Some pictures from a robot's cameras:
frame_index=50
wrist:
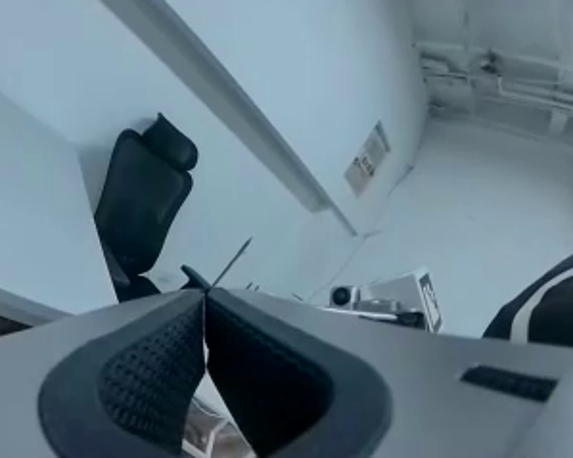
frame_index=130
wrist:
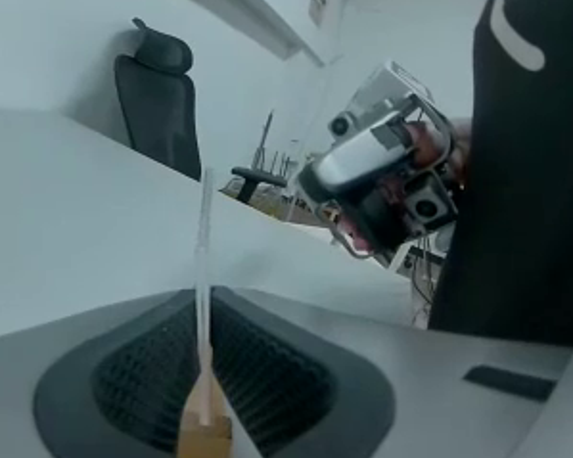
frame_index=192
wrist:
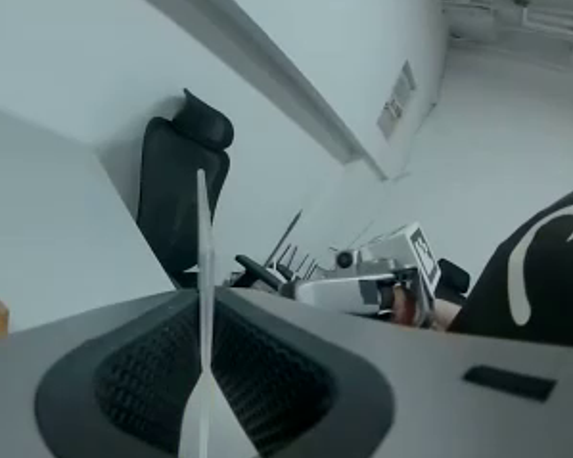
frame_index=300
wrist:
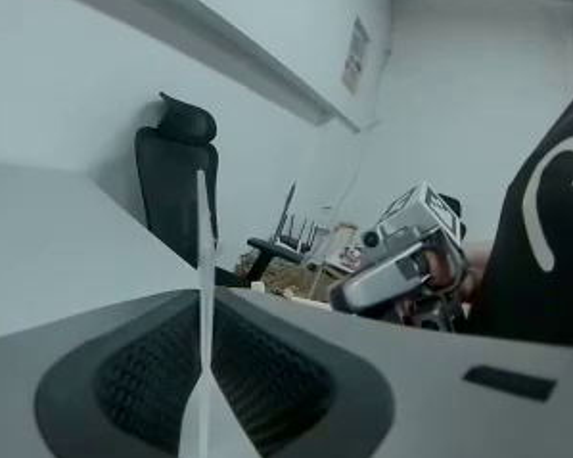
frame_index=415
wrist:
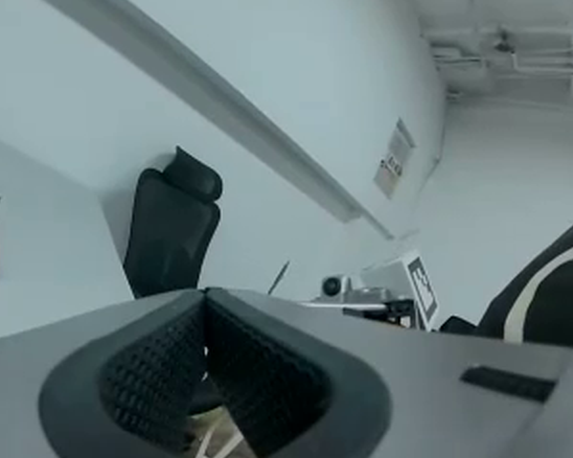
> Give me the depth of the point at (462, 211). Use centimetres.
232.2 cm
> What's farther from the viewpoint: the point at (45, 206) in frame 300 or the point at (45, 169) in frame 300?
the point at (45, 169) in frame 300
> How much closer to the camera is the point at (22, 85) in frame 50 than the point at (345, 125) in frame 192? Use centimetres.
91.6 cm
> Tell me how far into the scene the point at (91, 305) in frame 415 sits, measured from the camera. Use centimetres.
41.6 cm
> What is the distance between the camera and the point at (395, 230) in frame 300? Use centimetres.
33.1 cm
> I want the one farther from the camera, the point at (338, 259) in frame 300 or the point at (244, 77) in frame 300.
the point at (338, 259) in frame 300
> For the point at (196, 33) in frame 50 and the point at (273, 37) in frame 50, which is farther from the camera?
the point at (273, 37) in frame 50
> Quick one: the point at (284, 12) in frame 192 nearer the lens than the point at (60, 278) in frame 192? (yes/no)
no
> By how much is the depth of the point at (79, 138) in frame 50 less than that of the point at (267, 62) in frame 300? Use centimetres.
29.3 cm
